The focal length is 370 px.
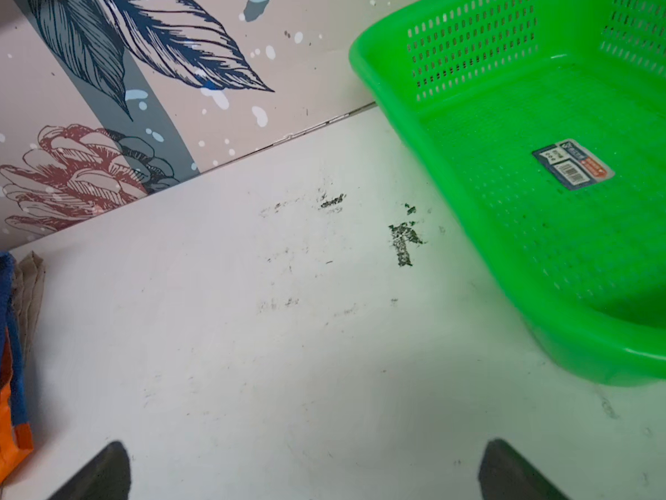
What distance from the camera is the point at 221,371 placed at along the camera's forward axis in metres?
0.285

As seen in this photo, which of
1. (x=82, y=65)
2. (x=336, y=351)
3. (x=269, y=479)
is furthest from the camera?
(x=82, y=65)

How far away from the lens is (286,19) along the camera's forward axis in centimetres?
43.9

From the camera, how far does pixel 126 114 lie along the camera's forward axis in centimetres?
47.2

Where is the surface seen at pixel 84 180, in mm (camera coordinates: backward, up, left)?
(-514, 94, 360)

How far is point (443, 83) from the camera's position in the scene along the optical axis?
0.408 metres

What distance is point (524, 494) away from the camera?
8.0 cm

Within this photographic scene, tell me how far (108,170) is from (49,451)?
1.175 feet

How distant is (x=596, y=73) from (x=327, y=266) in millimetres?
315

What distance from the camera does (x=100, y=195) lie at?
1.744ft

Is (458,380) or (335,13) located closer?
(458,380)

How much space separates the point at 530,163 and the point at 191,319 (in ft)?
1.041

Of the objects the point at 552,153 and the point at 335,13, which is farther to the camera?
the point at 335,13

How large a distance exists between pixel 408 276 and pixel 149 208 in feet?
1.158

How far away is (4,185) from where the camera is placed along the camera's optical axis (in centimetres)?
49.9

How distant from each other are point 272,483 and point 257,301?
0.440 feet

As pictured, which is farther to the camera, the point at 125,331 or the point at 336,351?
the point at 125,331

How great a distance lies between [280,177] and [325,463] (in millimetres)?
291

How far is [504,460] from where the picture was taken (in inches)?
3.46

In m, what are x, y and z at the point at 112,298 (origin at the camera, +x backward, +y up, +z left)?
(-0.378, -0.048, 0.232)

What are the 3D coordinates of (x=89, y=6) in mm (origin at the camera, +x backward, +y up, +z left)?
(-396, 255, 274)

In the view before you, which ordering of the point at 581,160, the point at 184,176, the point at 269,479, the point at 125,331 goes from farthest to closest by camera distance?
the point at 184,176
the point at 125,331
the point at 581,160
the point at 269,479

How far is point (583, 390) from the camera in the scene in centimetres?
21.5
